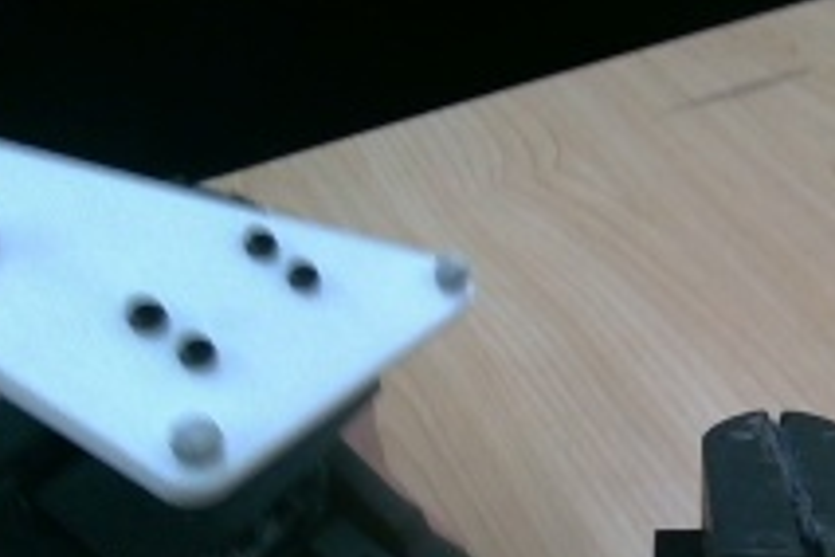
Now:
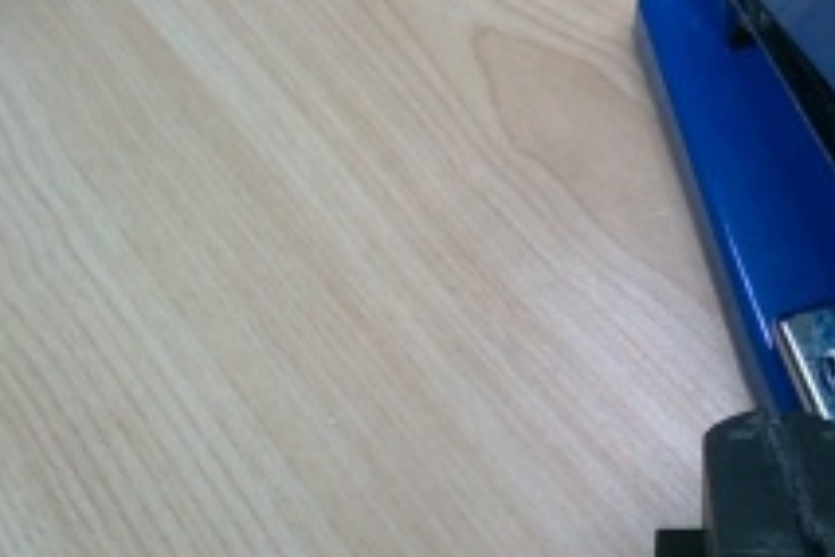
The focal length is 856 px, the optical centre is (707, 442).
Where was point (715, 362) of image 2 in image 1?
out of view
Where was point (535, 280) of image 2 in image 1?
out of view
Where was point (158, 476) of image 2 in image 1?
out of view
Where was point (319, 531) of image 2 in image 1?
out of view
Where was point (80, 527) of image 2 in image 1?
out of view
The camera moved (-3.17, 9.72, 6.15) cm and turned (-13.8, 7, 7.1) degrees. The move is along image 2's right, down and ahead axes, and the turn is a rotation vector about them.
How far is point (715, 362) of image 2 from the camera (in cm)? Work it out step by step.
In image 1: out of view, so can't triangulate
Depth ≈ 12.6 cm
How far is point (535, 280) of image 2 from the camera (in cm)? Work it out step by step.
In image 1: out of view, so can't triangulate
Depth ≈ 13.4 cm
